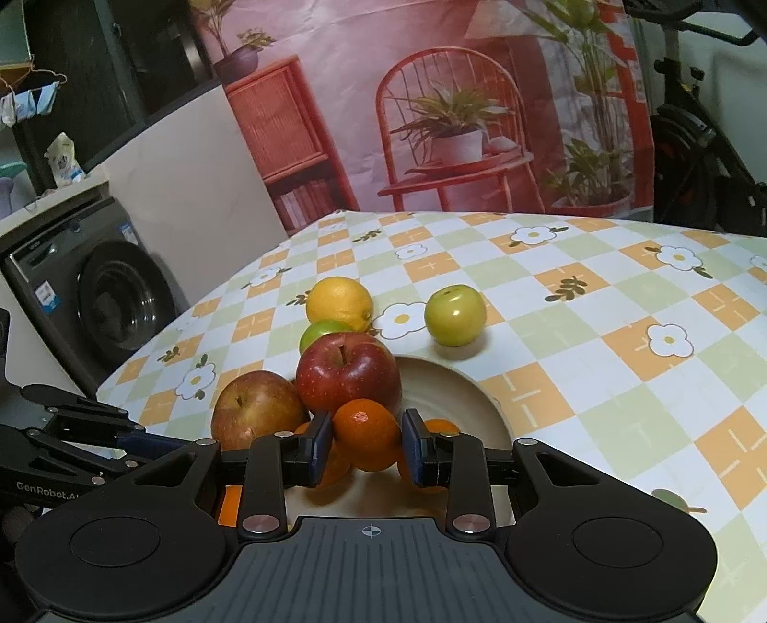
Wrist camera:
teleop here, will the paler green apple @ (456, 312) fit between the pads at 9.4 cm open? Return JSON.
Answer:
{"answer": true}
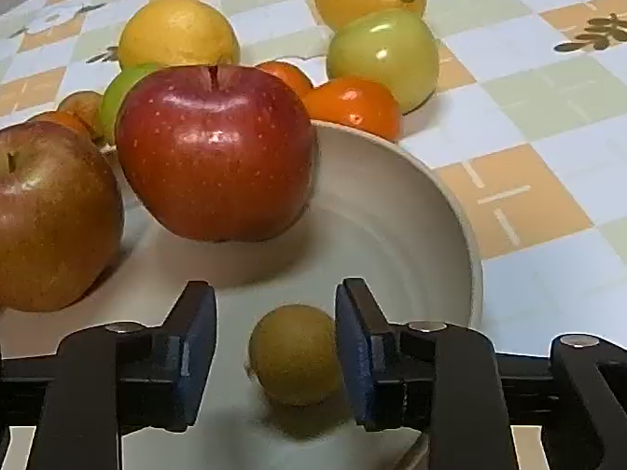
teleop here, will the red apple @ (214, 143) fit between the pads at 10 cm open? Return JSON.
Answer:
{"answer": true}
